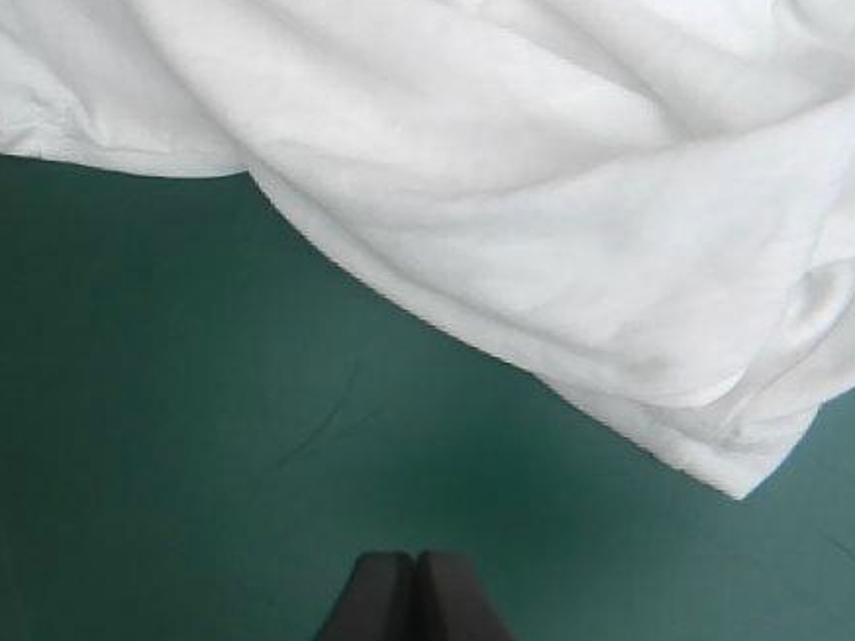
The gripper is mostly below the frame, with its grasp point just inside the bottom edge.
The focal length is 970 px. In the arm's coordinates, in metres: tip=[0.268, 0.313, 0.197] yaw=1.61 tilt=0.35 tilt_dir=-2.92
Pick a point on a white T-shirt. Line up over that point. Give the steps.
White T-shirt: at (681, 177)
Where the gripper would land: (438, 484)
Offset right in the image ≈ 0.057 m
Offset up in the image ≈ 0.078 m
Image right, in the arm's axes = (cos(yaw), sin(yaw)) = (cos(1.61), sin(1.61)) = (-0.039, 0.999)
Image up, in the arm's axes = (-sin(yaw), cos(yaw)) = (-0.999, -0.039)
Move = offset right × image right + offset up × image up = 0.057 × (-0.039, 0.999) + 0.078 × (-0.999, -0.039) = (-0.080, 0.054) m
Goal = tip + move = (0.268, 0.313) + (-0.080, 0.054) = (0.188, 0.367) m
Distance to move = √((-0.080)² + 0.054²) = 0.097 m
Lined up before moving (within 0.02 m)? 0.097 ≥ 0.02, so no
